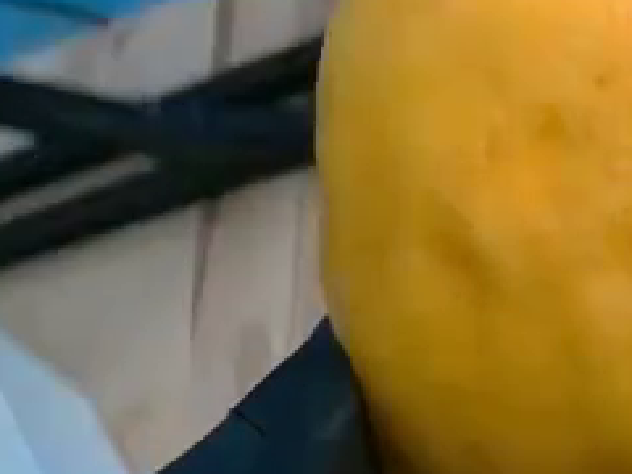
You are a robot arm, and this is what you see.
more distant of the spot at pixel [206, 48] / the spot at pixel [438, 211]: spot at pixel [206, 48]
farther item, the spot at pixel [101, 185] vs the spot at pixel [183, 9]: spot at pixel [183, 9]
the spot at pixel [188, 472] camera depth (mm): 68
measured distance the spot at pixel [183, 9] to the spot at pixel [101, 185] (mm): 154
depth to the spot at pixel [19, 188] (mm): 521
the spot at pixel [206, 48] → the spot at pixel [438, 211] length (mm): 486
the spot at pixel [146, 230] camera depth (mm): 485
